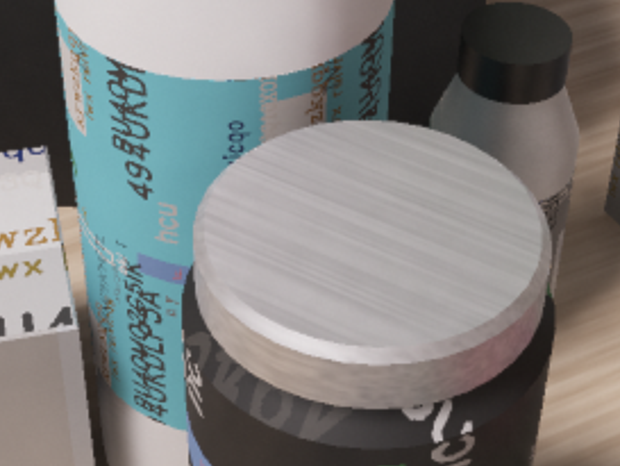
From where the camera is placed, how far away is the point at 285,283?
0.831 feet

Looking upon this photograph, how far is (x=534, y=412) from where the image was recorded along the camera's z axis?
27.3 centimetres

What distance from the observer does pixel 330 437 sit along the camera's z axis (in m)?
0.25

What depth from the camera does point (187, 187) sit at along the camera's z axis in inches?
12.31
